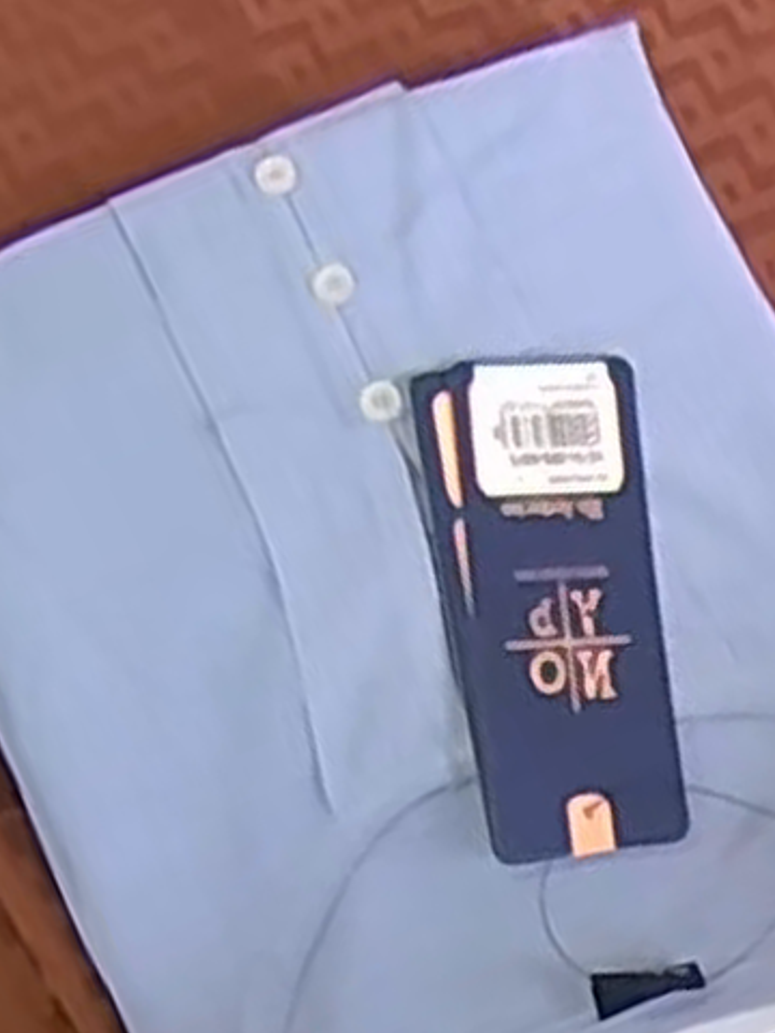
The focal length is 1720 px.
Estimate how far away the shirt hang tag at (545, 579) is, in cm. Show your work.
Edge pixels: (515, 361), (580, 860)
Real size ≈ 11.8 cm
Size in pixels = √((580 - 515)² + (860 - 361)²) = 503 px
Depth = focal length × real size / size in pixels = 1720 × 11.8 / 503 = 40.3 cm
